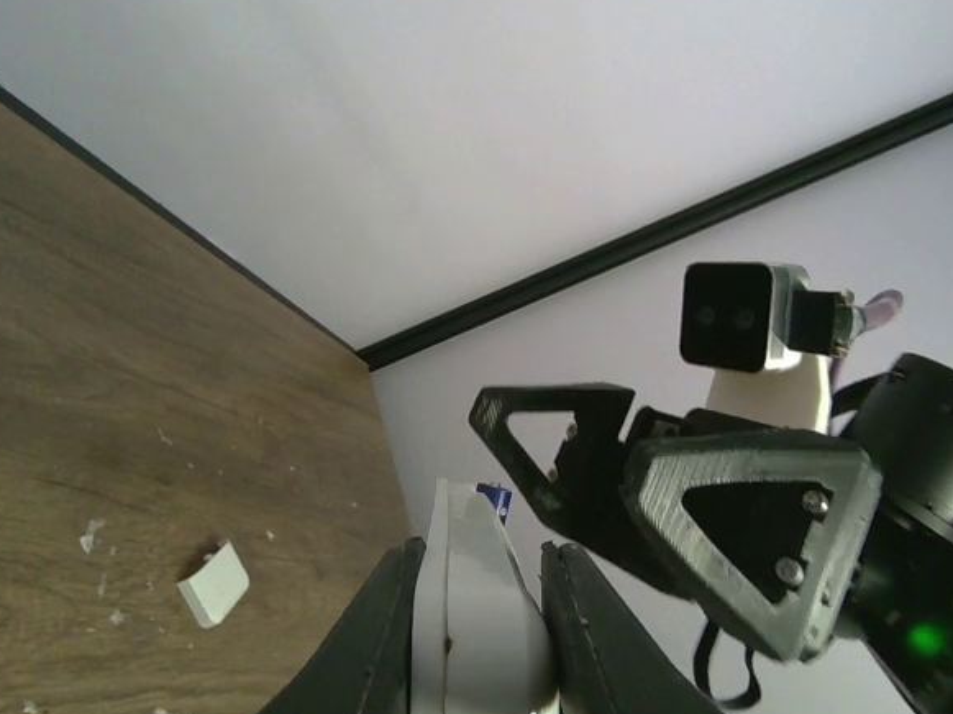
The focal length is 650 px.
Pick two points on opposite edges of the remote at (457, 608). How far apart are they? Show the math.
Actual span ~ 1.4 cm
Opposite edges: (412, 608), (538, 608)
Span in pixels = 538 - 412 = 126 px
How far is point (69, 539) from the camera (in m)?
0.333
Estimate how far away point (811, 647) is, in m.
0.180
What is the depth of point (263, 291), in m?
0.685
